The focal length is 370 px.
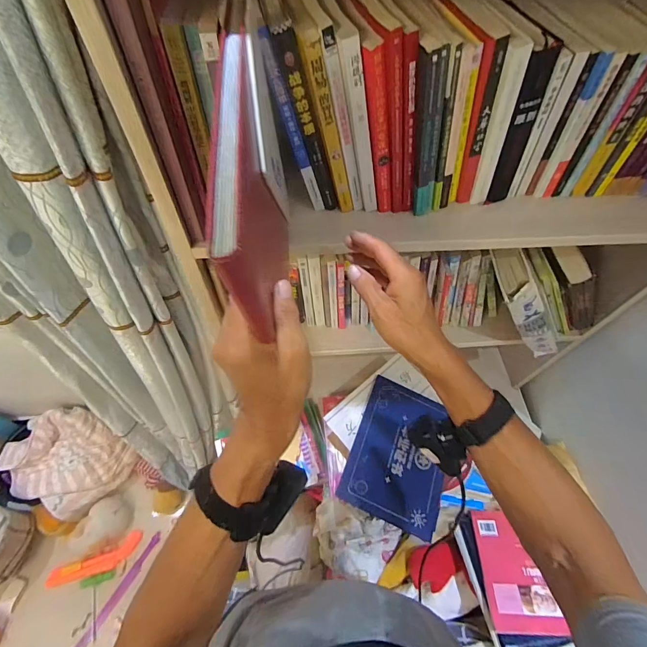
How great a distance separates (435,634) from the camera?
0.53 m

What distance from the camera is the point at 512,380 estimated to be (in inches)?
45.47

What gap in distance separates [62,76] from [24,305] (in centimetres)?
48.0

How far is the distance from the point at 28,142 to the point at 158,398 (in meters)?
0.66

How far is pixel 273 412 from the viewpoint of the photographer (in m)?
0.33

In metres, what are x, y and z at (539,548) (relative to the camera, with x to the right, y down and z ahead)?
(0.209, 0.215, 0.367)

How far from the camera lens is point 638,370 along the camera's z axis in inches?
29.38

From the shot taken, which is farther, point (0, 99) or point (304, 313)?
point (304, 313)

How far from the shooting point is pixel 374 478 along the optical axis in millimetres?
850

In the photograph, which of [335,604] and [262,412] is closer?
[262,412]

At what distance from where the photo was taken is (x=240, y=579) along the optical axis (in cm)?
126.8

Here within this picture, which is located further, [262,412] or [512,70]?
[512,70]

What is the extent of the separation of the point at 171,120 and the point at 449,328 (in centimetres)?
69.2

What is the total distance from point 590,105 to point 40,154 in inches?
25.19

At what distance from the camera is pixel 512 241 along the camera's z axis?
22.84 inches

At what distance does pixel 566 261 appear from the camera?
0.65 metres

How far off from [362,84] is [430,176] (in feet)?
0.54

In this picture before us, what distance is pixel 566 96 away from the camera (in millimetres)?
432

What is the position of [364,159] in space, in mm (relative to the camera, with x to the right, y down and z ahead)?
(53, -210, 466)

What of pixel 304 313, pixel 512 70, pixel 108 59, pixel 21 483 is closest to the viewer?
pixel 108 59

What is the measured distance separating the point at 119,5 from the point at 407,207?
38.8 cm

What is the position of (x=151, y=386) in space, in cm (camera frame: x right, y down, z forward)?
(-39.2, 14.3, 87.0)

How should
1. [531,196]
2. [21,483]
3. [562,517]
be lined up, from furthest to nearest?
[21,483] > [531,196] > [562,517]
